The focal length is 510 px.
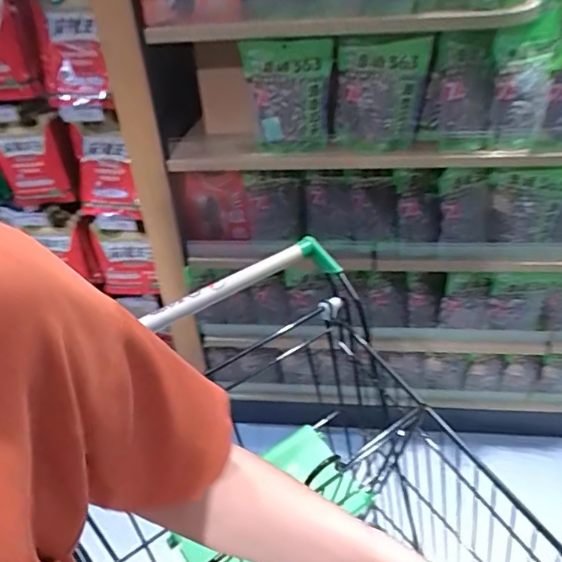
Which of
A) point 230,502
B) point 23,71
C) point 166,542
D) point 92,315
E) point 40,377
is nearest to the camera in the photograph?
point 40,377

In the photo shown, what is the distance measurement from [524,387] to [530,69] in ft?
2.828

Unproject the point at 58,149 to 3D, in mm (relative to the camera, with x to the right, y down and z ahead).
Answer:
(-582, -346, 1342)

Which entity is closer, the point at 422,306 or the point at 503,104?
the point at 503,104

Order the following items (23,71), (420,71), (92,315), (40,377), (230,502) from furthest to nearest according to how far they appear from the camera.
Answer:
(23,71)
(420,71)
(230,502)
(92,315)
(40,377)

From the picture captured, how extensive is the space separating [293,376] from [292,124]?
769mm

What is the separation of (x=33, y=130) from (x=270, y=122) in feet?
2.151

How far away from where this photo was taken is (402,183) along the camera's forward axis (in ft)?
3.794

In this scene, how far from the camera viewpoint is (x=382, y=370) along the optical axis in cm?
78.6

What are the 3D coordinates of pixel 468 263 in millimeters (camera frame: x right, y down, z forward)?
(453, -43, 1237)

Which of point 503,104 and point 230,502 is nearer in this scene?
point 230,502

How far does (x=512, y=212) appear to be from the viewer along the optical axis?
1177mm

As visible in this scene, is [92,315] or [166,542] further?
[166,542]

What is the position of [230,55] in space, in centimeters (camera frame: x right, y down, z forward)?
(-10.6, -46.8, 106.5)

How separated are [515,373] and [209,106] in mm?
1092

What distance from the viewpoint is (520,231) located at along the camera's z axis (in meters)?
1.186

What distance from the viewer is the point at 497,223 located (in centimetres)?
118.4

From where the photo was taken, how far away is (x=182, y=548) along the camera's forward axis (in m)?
0.697

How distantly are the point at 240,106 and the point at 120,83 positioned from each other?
252 mm

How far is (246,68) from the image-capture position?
1046 mm

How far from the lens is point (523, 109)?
109.6 centimetres

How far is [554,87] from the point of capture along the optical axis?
104.0 cm

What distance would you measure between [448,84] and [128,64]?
2.192ft
